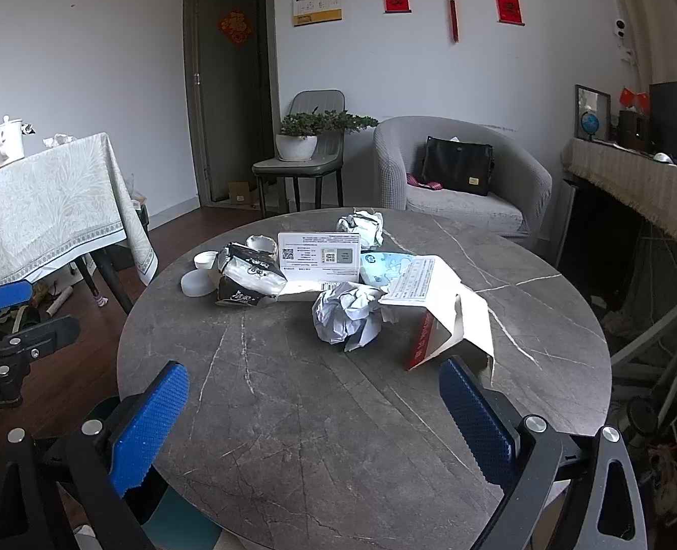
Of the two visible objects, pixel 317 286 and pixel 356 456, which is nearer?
pixel 356 456

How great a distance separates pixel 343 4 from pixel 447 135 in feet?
3.32

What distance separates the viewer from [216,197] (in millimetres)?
2474

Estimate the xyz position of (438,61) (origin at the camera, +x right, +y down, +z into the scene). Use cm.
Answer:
(56.0, -112.1, 130.6)

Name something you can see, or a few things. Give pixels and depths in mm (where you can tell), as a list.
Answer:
- round grey table (313,395): 187 mm
- torn red-and-white box (440,329)
- crumpled paper ball (347,317): 208 mm
- black-and-white wrapper (247,281): 242 mm

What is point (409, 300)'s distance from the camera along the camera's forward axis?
0.607 feet

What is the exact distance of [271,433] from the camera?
6.30 inches

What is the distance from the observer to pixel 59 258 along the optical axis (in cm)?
51.0

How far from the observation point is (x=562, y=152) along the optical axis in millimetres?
1257

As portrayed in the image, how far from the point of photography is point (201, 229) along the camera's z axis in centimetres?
194.3

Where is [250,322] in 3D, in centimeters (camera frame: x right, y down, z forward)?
(-7.4, 4.0, 25.2)

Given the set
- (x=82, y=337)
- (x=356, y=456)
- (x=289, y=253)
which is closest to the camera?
(x=356, y=456)

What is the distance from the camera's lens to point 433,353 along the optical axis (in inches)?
7.43

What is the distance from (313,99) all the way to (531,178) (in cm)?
126.9

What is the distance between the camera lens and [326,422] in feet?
0.56

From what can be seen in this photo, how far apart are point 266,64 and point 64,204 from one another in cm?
261.1

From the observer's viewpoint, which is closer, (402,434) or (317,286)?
(402,434)

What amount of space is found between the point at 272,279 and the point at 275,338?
49 mm
